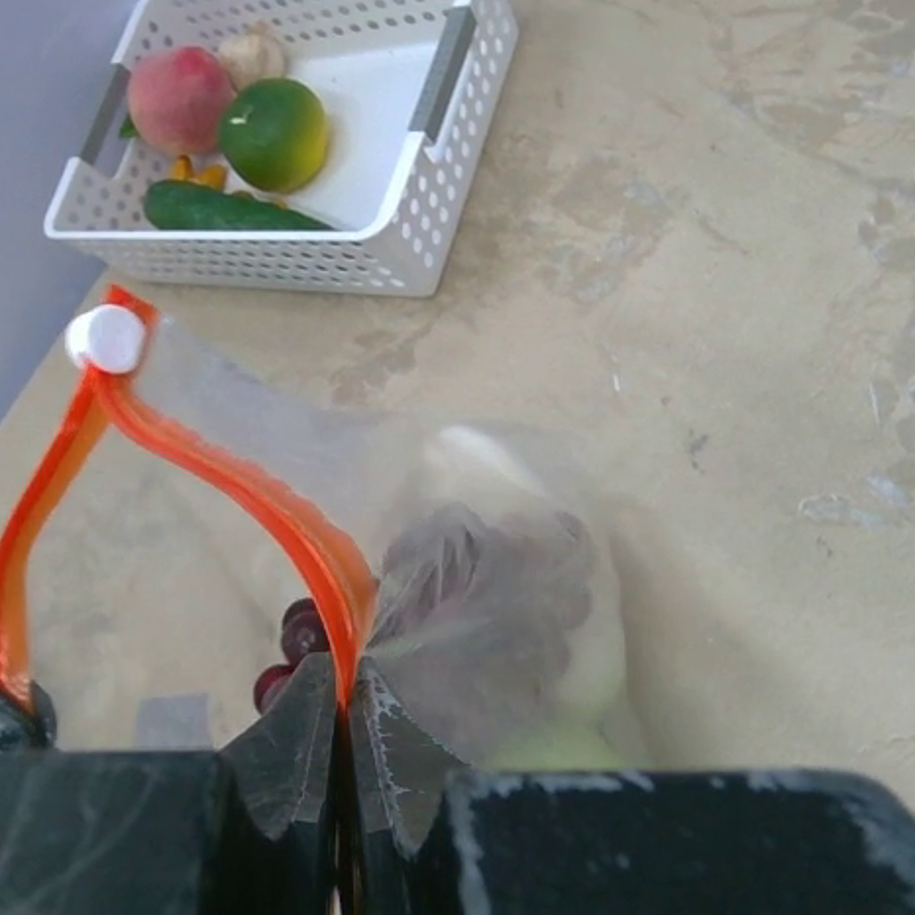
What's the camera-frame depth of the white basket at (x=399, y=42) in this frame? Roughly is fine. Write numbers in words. twenty-three inches
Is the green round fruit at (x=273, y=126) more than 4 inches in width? nope
